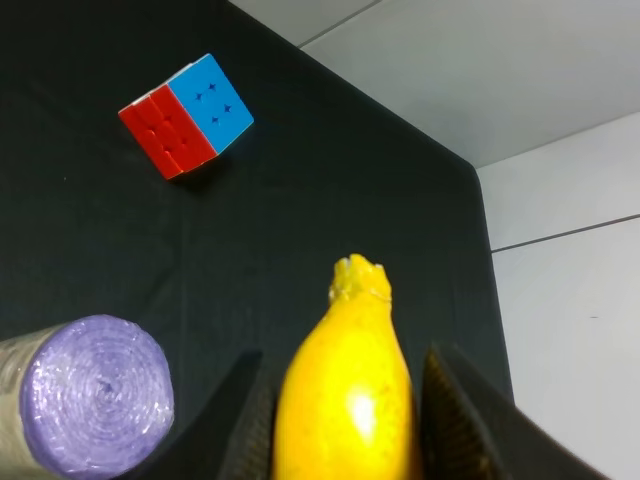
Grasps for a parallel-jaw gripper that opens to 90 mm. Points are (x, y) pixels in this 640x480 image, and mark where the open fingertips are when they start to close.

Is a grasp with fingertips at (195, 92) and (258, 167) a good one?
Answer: No

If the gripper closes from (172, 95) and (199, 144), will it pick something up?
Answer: No

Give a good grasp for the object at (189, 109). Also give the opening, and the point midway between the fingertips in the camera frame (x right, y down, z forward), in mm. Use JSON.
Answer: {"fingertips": [[151, 70], [218, 165]], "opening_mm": 77, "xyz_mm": [-92, -81, 421]}

